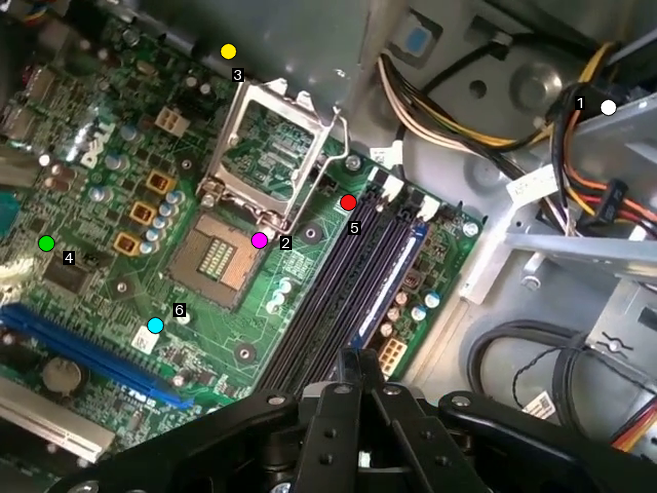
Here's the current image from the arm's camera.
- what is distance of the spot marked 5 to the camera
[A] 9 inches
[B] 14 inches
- [A]
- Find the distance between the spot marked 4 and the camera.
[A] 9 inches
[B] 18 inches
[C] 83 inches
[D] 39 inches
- [A]
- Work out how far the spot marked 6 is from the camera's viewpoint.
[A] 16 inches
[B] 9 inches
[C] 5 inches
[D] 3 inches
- [B]
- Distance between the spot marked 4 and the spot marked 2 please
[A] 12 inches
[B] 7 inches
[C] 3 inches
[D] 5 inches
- [D]
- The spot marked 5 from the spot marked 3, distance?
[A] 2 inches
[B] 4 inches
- [B]
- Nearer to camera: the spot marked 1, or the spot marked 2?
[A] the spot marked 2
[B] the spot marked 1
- [B]
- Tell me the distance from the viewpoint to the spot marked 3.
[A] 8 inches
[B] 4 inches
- [A]
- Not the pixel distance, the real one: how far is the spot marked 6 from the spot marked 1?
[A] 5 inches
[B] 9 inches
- [B]
